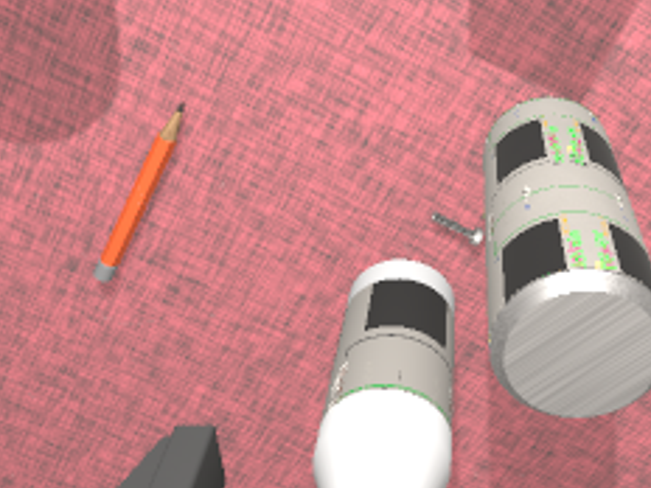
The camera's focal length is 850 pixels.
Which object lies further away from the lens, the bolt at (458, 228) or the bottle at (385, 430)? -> the bolt
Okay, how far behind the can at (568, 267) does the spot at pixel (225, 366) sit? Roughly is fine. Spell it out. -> twenty-one centimetres
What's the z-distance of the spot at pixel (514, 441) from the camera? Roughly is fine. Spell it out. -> forty-three centimetres
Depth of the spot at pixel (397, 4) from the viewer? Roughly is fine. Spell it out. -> thirty-two centimetres
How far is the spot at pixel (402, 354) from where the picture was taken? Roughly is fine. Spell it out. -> thirty-three centimetres
